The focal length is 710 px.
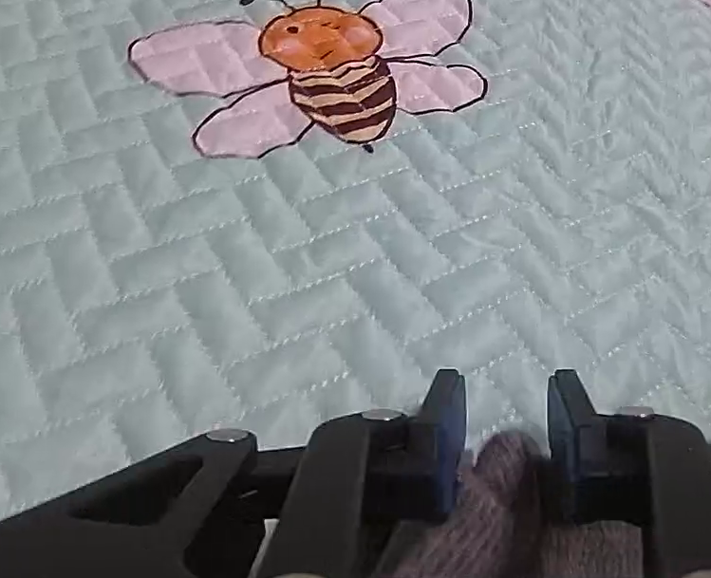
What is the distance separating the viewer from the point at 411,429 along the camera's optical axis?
0.349ft

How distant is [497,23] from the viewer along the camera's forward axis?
0.292 metres

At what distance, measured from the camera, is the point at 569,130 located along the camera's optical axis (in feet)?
0.825

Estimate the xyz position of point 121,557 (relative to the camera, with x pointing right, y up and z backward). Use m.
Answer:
(-0.027, -0.030, -0.072)

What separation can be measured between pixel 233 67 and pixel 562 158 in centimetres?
12.5

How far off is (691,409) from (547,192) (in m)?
0.089

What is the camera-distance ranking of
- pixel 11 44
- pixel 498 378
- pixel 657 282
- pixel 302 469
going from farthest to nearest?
1. pixel 11 44
2. pixel 657 282
3. pixel 498 378
4. pixel 302 469

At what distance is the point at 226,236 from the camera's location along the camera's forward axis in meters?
0.200

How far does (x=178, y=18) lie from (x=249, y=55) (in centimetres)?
3.8

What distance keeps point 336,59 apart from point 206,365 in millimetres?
140

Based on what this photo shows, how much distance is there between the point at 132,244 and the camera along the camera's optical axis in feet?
0.634

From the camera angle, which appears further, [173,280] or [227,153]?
[227,153]

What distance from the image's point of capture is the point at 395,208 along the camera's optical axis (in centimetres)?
21.6

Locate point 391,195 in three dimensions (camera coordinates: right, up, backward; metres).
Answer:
(0.011, 0.029, -0.219)

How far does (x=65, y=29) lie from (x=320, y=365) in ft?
0.577

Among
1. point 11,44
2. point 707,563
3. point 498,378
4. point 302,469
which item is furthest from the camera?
point 11,44

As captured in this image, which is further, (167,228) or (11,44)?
(11,44)

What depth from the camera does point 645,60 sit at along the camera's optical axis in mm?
292

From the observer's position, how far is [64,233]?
19.2 centimetres

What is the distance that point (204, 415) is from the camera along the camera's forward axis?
0.165 m

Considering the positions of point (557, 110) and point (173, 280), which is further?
point (557, 110)

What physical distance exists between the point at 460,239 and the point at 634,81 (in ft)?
0.442

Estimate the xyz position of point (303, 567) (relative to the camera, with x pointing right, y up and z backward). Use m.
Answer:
(-0.006, -0.029, -0.070)
